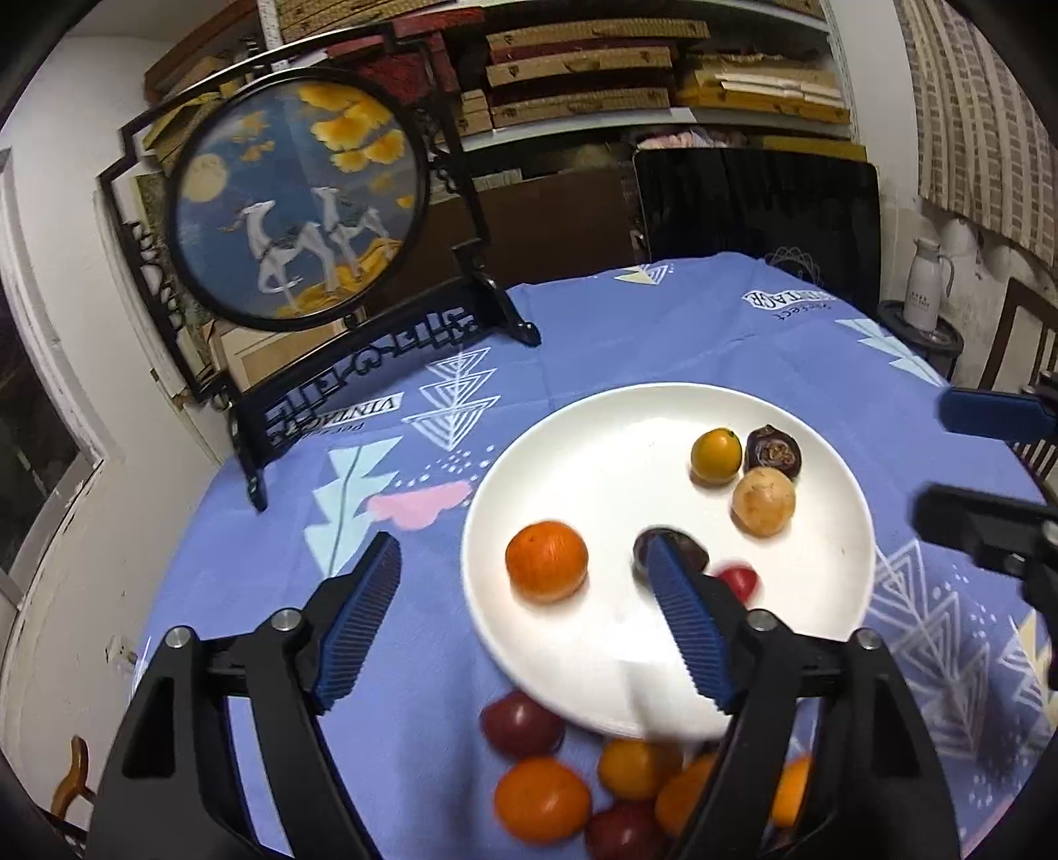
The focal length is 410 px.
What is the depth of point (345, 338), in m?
0.427
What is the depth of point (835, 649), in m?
0.060
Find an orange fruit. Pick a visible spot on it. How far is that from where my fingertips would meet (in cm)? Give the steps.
Where the fingertips would meet: at (522, 541), depth ≈ 13.1 cm
Orange fruit: at (545, 556), depth ≈ 20.5 cm
Forward = object depth − fingertip depth = 20.5 − 13.1 = 7.4 cm
Right of the fingertips ≈ 1.2 cm
Down from the fingertips ≈ 2.9 cm
Total distance = √(forward² + right² + down²) = √(7.4² + 1.2² + 2.9²) = 8.0 cm
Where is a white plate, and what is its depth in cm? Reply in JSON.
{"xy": [604, 467], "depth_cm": 29.6}
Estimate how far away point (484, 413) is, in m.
0.400
